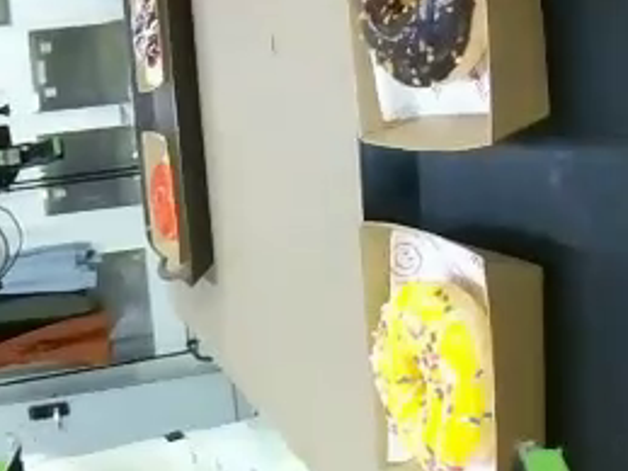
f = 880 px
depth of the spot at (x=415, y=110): 38.4 cm
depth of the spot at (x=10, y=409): 414.7 cm
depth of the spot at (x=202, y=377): 444.1 cm
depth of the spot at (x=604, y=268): 31.9 cm
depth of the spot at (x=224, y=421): 449.1 cm
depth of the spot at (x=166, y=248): 99.1 cm
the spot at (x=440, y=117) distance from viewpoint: 36.4 cm
